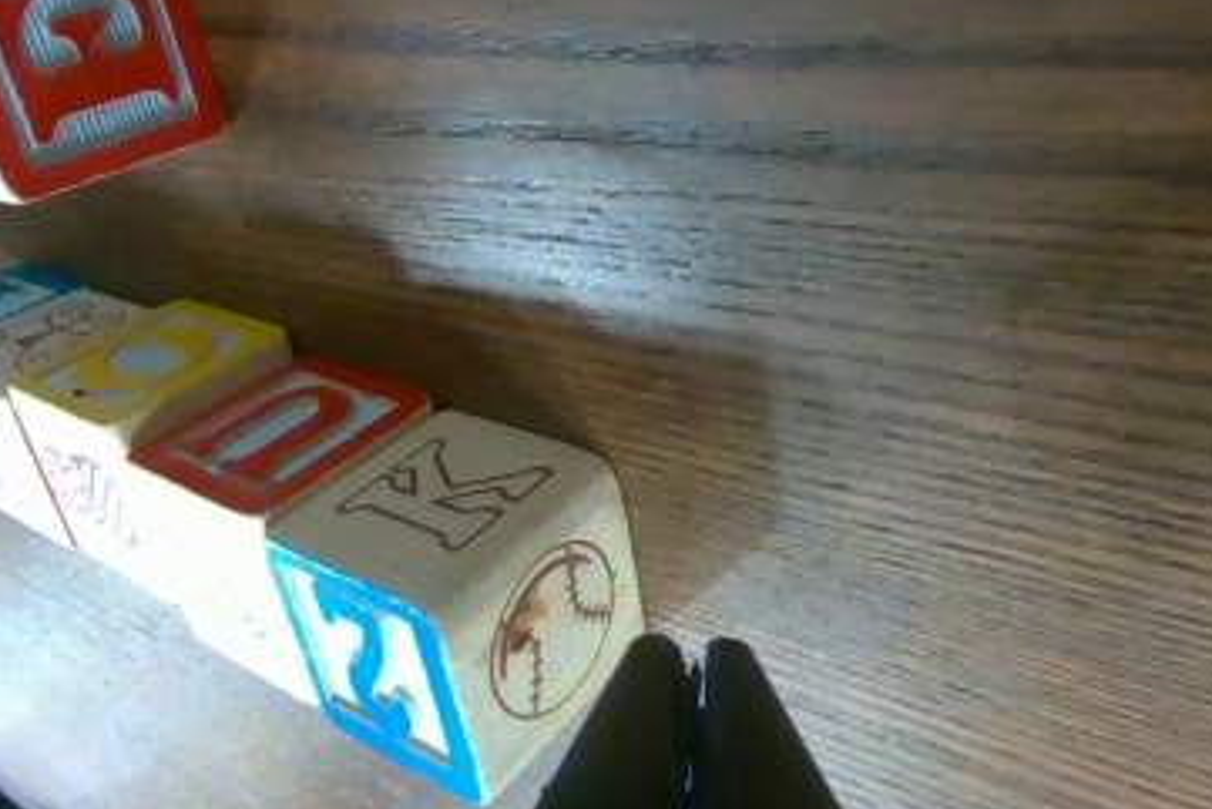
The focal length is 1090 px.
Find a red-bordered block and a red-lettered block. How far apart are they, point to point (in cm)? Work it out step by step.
Red-bordered block: at (287, 431), depth ≈ 14.1 cm
Red-lettered block: at (18, 38), depth ≈ 12.5 cm
Gap in the image plane ≈ 5.4 cm
Depth gap = 14.1 - 12.5 = 1.6 cm
Straight-line distance = sqrt(gap in the image plane^2 + depth gap^2) = sqrt(5.4^2 + 1.6^2) = 5.6 cm
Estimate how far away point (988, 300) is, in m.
0.092
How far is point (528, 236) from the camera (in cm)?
12.2
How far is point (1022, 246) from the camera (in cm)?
8.8
